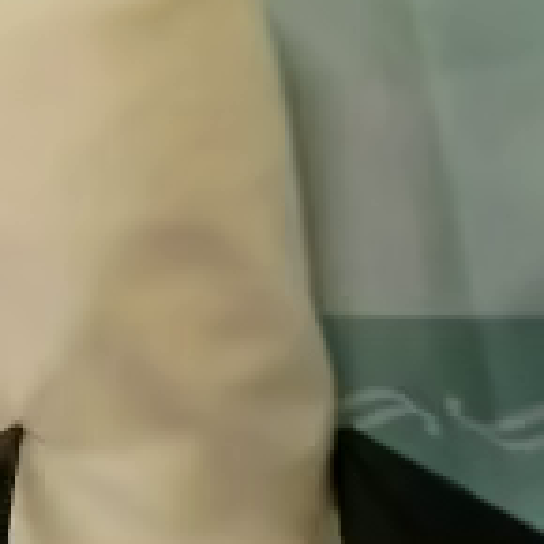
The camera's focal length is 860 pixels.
the spot at pixel 478,136 depth (cm)	14
camera depth of the spot at pixel 530,485 (cm)	16
the spot at pixel 485,290 range from camera (cm)	15
the spot at pixel 504,347 observed depth (cm)	15
true distance the spot at pixel 485,290 to the spot at pixel 467,339 (cm)	1
